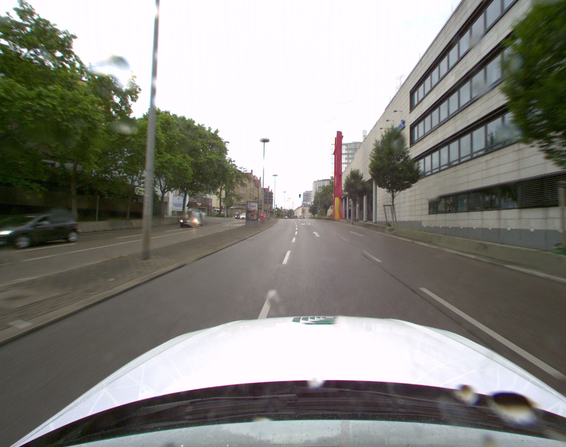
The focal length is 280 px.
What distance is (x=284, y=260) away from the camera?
9085mm

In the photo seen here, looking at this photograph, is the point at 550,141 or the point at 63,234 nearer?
the point at 550,141

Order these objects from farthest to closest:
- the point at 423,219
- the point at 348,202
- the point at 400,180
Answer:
the point at 348,202
the point at 423,219
the point at 400,180

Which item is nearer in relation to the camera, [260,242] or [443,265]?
[443,265]

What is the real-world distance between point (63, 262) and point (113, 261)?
7.07ft

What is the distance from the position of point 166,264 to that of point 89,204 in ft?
121

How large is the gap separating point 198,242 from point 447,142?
19350mm

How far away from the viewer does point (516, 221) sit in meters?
13.1

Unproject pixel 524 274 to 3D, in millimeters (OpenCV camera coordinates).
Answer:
(5757, 1209, 6136)

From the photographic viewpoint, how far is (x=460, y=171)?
1826 cm

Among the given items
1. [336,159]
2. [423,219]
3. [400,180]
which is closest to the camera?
[400,180]

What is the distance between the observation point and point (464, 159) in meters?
18.9

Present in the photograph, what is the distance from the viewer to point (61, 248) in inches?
522

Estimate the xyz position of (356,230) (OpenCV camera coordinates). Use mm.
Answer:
(6467, 582, 23547)

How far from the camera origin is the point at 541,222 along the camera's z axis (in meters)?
11.6

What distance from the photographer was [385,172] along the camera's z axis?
19.8 meters

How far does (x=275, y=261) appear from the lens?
905 cm

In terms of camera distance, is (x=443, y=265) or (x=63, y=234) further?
(x=63, y=234)

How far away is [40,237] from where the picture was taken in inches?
552

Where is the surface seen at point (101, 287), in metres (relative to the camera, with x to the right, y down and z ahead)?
(-3.52, 1.23, 5.98)

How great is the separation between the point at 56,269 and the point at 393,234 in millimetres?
16044

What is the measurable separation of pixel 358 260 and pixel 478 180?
1290cm

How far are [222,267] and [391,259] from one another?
17.2 ft
